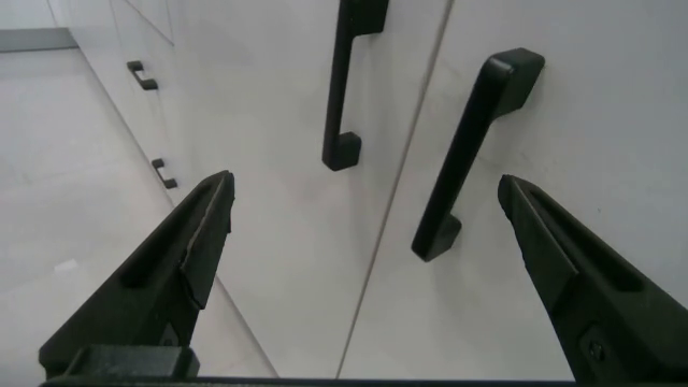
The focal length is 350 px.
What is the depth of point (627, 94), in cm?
11.0
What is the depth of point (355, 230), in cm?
25.7
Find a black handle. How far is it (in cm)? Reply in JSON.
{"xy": [510, 71], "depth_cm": 11.8}
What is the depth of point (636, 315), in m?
0.068
